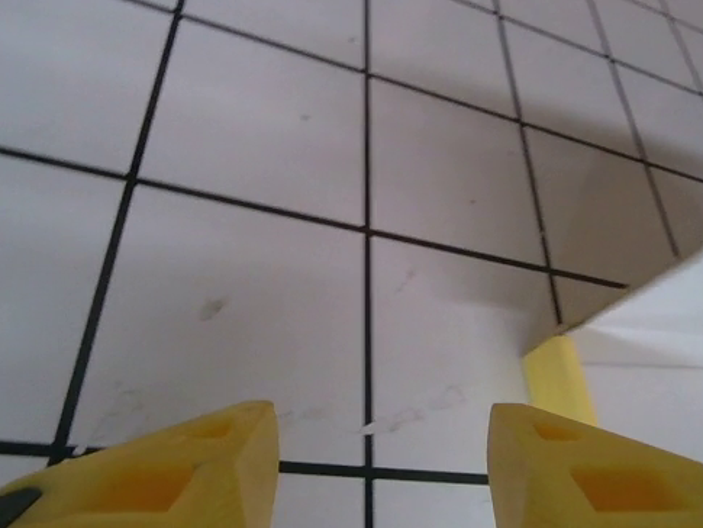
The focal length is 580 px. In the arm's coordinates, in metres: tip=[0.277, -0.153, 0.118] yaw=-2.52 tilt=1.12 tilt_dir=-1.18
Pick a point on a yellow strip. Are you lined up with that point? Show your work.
Yellow strip: at (555, 377)
Going straight down, the gripper lands at: (229, 516)
Offset right in the image ≈ 0.120 m
Offset up in the image ≈ 0.054 m
Image right, in the arm's axes = (cos(yaw), sin(yaw)) = (cos(-2.52), sin(-2.52)) = (-0.813, -0.582)
Image up, in the arm's axes = (-sin(yaw), cos(yaw)) = (0.582, -0.813)
Move = offset right × image right + offset up × image up = 0.120 × (-0.813, -0.582) + 0.054 × (0.582, -0.813) = (-0.066, -0.114) m
New position = tip + move = (0.277, -0.153) + (-0.066, -0.114) = (0.211, -0.267) m
Length of the move = √((-0.066)² + (-0.114)²) = 0.132 m
Lined up (within 0.02 m)? 0.132 ≥ 0.02, so no
